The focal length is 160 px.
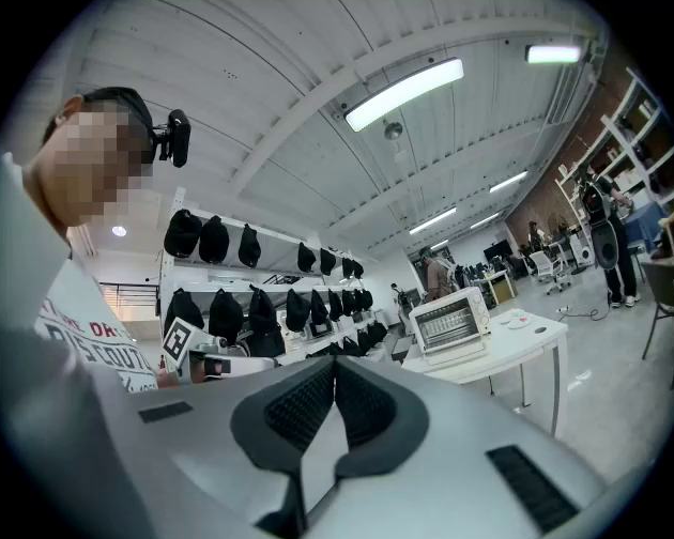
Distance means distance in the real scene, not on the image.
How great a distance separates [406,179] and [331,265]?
2.04m

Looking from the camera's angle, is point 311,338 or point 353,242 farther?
point 353,242

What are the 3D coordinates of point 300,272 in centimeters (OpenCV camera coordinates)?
(-46.2, 3.3, 198.7)

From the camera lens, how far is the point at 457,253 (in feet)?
16.61

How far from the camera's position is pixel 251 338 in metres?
0.78

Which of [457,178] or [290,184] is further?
[457,178]

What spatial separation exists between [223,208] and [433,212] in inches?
179.16

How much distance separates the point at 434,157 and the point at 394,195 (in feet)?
3.01

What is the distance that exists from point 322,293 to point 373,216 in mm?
2482

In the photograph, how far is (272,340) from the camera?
0.88m

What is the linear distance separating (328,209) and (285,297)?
2.03 metres

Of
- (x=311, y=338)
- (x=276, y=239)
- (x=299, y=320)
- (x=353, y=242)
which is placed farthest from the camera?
(x=353, y=242)

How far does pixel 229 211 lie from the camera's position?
67.20 inches

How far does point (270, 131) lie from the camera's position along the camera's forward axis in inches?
46.00

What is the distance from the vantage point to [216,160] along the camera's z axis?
4.081ft

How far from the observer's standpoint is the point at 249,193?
5.964ft

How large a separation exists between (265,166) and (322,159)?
26.13 inches

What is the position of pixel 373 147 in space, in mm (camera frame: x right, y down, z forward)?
(456, -1532, 1718)

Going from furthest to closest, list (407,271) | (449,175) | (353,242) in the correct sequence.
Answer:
(407,271)
(353,242)
(449,175)

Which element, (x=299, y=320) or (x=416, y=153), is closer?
(x=299, y=320)

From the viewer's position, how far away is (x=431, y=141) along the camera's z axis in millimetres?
1748

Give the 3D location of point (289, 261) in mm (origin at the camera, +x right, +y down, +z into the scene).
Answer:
(-479, -82, 1588)

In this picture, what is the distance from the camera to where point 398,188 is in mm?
2471
